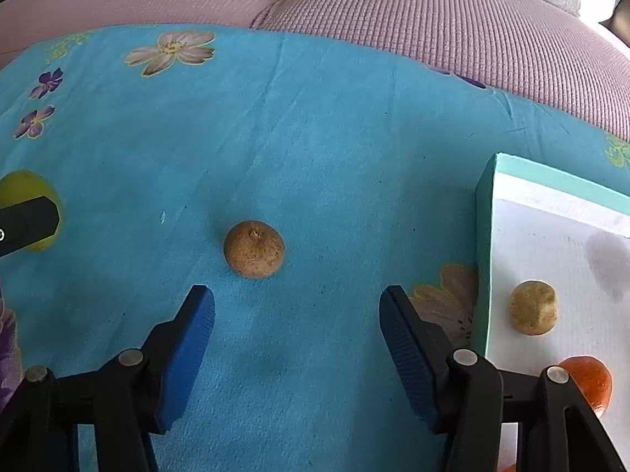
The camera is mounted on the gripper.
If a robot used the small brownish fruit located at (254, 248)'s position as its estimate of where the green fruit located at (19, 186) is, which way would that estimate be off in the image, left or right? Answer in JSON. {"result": "right"}
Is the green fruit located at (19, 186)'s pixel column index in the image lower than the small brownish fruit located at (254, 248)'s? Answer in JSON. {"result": "yes"}
